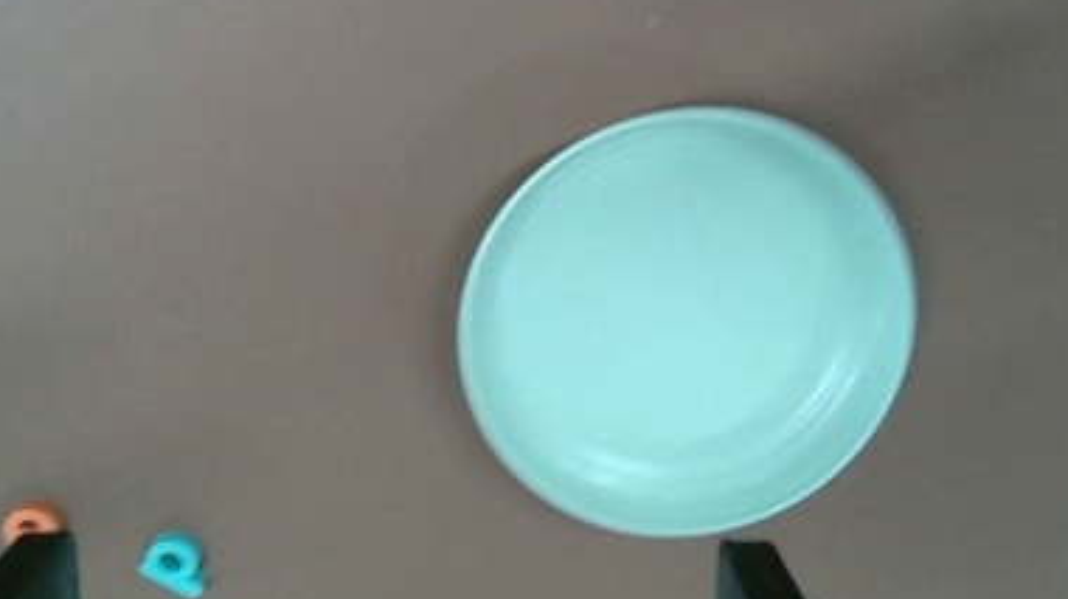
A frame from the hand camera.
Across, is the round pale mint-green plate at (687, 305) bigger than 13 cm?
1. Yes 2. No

1

